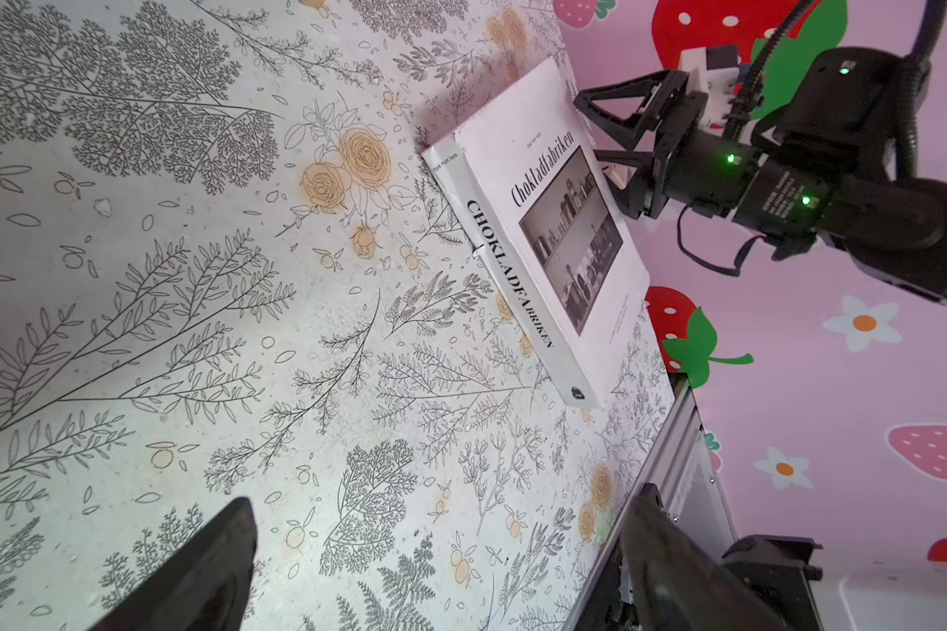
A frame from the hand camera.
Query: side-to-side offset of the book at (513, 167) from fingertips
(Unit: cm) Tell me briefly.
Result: Estimate: 6.0 centimetres to the right.
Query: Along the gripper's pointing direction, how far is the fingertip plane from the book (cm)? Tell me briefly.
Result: That'd be 26.3 centimetres.
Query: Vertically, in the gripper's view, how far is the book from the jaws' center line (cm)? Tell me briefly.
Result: Looks like 2.4 centimetres up.
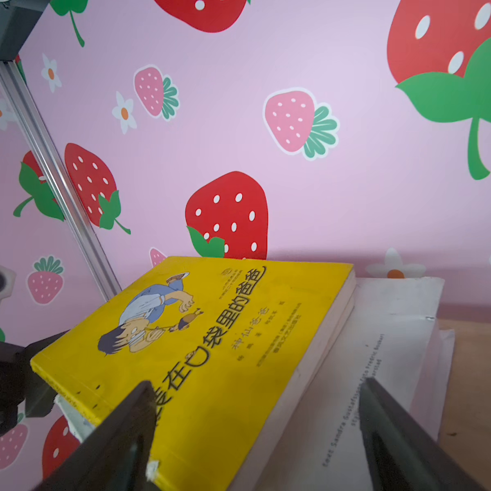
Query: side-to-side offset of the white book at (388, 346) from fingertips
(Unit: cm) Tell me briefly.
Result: Estimate: 8.3 centimetres to the right.
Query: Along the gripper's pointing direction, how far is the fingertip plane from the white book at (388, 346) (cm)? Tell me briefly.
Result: That'd be 6.1 centimetres.
